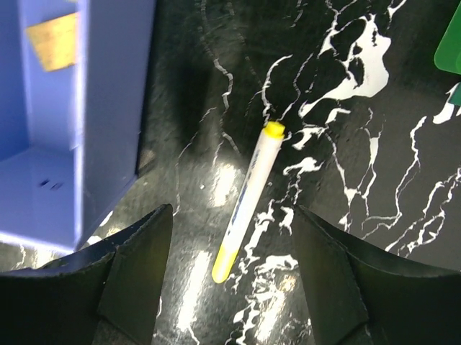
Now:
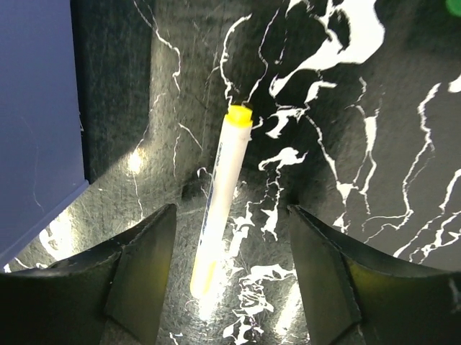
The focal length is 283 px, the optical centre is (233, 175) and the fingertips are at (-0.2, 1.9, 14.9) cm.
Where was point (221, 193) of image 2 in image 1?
[251, 191]
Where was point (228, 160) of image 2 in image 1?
[262, 164]
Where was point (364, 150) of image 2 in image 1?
[368, 163]
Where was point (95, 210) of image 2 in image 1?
[137, 201]
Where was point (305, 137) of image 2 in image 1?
[323, 150]
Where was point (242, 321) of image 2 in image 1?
[252, 307]
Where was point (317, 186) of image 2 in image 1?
[328, 190]
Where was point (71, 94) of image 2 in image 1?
[136, 103]
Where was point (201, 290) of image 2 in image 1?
[220, 277]
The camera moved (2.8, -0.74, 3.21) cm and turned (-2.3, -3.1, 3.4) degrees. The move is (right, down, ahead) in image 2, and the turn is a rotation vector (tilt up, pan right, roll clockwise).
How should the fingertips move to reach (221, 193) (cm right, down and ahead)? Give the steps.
Same point in image 1: (251, 191)
Lens distortion: small
Without the rotation = (251, 191) rotated by (2.3, 3.1, -3.4) degrees = (267, 178)
Shift in x = 267 - 221 = 46 px
Pixels from centre = 267 - 233 = 34 px
Depth = (focal length * move right - pixels from centre * move ahead) / shift = (283 * 2.8 - 34 * 3.21) / 46 = (792.4 - 109.14) / 46 = 683.26 / 46 = 14.9 cm
Right of the camera = (x - centre x) * depth / focal length = (221 - 233) * 14.9 / 283 = -0.6 cm
Down from the camera = (y - centre y) * depth / focal length = (193 - 175) * 14.9 / 283 = 0.9 cm
Offset = (right, down, depth) - fingertips = (-0.6, 0.9, 14.9) - (-0.2, 1.9, 14.9) = (-0.4, -1.0, 0.0) cm
Between the fingers? maybe
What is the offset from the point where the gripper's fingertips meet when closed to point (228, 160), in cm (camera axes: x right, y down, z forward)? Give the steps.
Same point in image 1: (262, 164)
Lens distortion: small
Without the rotation = (262, 164) rotated by (2.3, 3.1, -3.4) degrees = (277, 150)
Shift in x = 277 - 228 = 49 px
Pixels from centre = 277 - 233 = 44 px
Depth = (focal length * move right - pixels from centre * move ahead) / shift = (283 * 2.8 - 44 * 3.21) / 49 = (792.4 - 141.24) / 49 = 651.16 / 49 = 13.3 cm
Right of the camera = (x - centre x) * depth / focal length = (228 - 233) * 13.3 / 283 = -0.2 cm
Down from the camera = (y - centre y) * depth / focal length = (160 - 175) * 13.3 / 283 = -0.7 cm
Offset = (right, down, depth) - fingertips = (-0.2, -0.7, 13.3) - (-0.2, 1.9, 14.9) = (0.0, -2.6, -1.6) cm
Between the fingers? no
